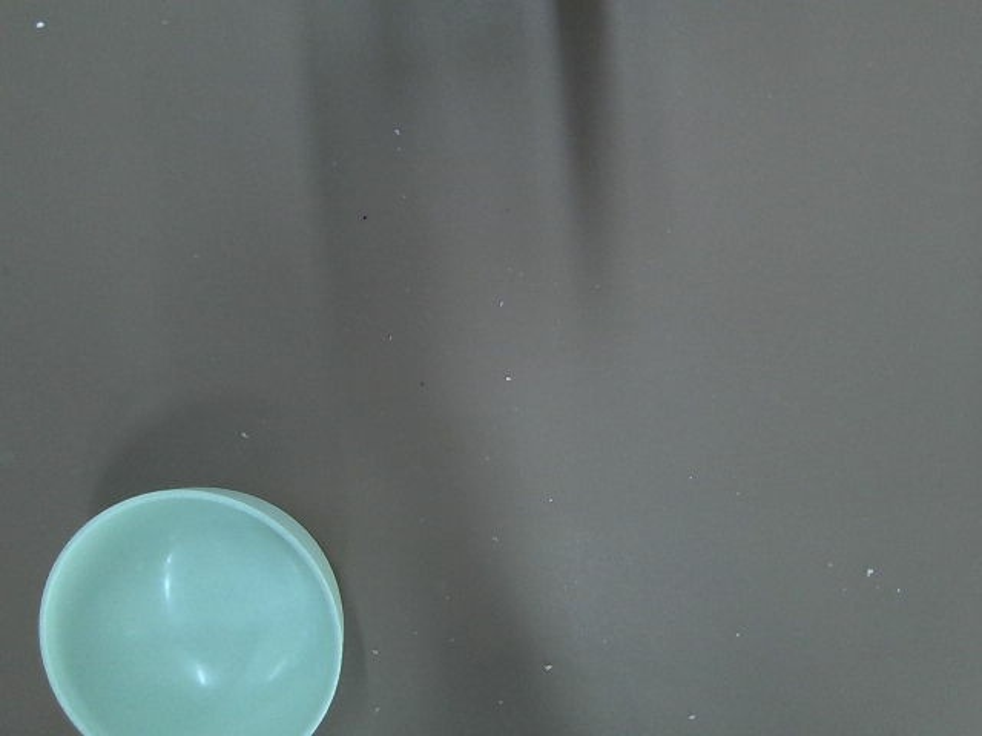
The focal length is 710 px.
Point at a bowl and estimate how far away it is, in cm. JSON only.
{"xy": [192, 620], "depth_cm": 35.8}
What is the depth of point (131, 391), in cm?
35.6
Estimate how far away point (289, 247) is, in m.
0.346
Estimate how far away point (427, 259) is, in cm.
34.5
